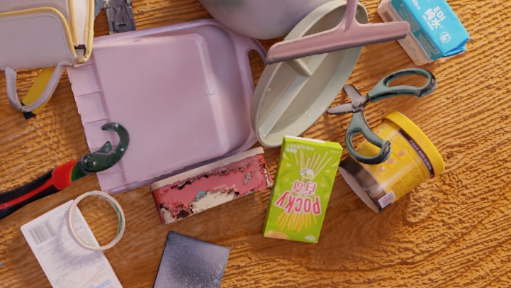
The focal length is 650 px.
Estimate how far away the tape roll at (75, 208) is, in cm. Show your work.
Endpoints: (96, 190), (96, 251)
Actual size ≈ 8.7 cm
Apparent size = 251 − 190 = 61 px
Distance = focal length × actual size ÷ apparent size = 650 × 8.7 ÷ 61 = 92.7 cm
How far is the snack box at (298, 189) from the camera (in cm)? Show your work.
Endpoints: (314, 139), (291, 240)
Actual size ≈ 15.2 cm
Apparent size = √((314 − 291)² + (240 − 139)²) = 104 px
Distance = focal length × actual size ÷ apparent size = 650 × 15.2 ÷ 104 = 95.0 cm
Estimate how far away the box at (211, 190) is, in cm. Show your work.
Endpoints: (155, 205), (267, 166)
Actual size ≈ 16.9 cm
Apparent size = √((267 − 155)² + (205 − 166)²) = 119 px
Distance = focal length × actual size ÷ apparent size = 650 × 16.9 ÷ 119 = 92.3 cm
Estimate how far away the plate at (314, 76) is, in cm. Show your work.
Endpoints: (345, 6), (255, 135)
Actual size ≈ 21.7 cm
Apparent size = √((345 − 255)² + (135 − 6)²) = 157 px
Distance = focal length × actual size ÷ apparent size = 650 × 21.7 ÷ 157 = 89.8 cm
